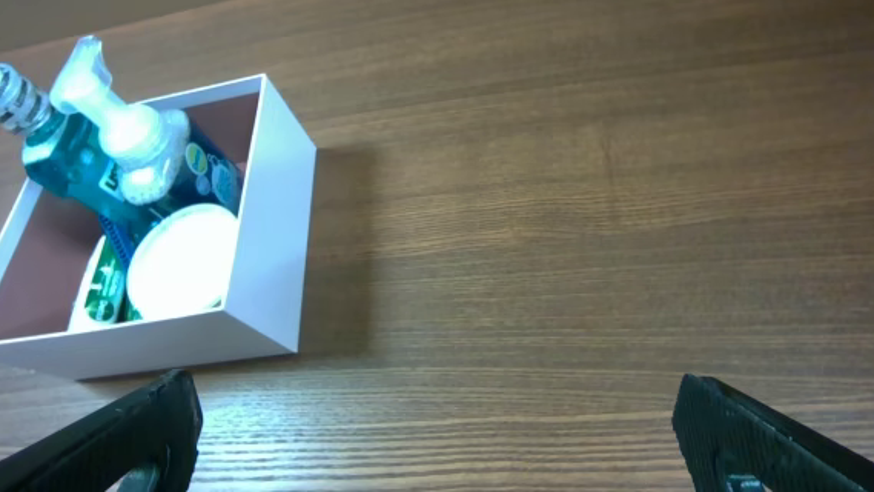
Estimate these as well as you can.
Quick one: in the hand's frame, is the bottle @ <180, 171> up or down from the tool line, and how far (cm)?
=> Move the gripper 4.4 cm down.
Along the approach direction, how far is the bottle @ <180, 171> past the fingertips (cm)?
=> About 24.9 cm, forward only.
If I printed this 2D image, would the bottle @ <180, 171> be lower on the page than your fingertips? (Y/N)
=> N.
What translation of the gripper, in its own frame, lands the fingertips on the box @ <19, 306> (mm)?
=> Go 308 mm left, 134 mm down and 217 mm forward.
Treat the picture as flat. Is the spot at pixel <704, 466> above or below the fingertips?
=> In the picture, the spot at pixel <704, 466> is below the fingertips.
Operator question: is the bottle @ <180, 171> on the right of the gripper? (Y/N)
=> N
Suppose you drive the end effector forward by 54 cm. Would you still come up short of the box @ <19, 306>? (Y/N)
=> N
